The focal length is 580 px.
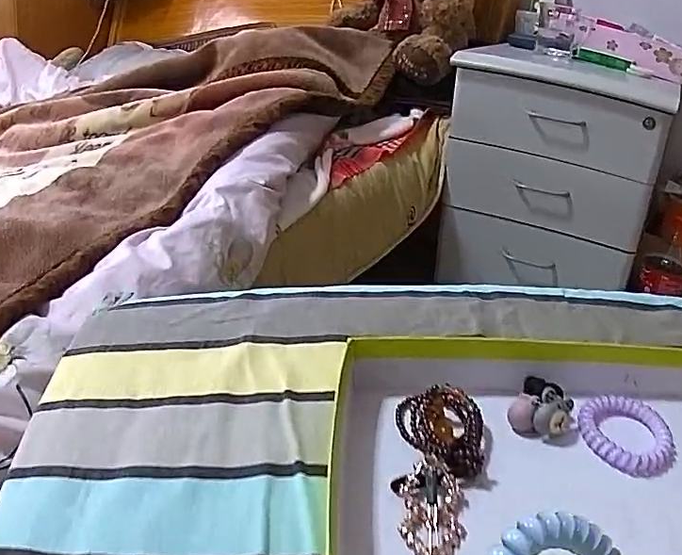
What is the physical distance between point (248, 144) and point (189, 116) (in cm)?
21.1

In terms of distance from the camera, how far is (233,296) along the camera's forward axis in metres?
0.399

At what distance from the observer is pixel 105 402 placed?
310 mm

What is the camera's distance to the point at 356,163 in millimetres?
967

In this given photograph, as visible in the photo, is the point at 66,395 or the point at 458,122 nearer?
the point at 66,395

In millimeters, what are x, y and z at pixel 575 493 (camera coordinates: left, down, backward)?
(-106, 97, -234)

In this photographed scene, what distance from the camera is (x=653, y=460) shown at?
240mm

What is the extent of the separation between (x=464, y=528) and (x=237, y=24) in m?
1.784

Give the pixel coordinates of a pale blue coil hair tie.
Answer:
(576, 545)

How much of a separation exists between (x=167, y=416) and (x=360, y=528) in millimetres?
129

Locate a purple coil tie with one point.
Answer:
(627, 436)

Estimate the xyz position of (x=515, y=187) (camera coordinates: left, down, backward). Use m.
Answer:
(-0.311, -0.174, -1.034)

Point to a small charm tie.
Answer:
(544, 405)

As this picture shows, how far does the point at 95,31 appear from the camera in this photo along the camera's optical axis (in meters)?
1.872

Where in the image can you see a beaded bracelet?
[444,427]

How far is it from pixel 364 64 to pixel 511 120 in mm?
328

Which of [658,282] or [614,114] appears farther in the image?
[658,282]

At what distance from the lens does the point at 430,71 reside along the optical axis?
105.9 centimetres

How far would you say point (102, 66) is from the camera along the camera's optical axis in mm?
1570

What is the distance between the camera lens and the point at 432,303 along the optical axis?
0.378m

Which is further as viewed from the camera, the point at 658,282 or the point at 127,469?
the point at 658,282
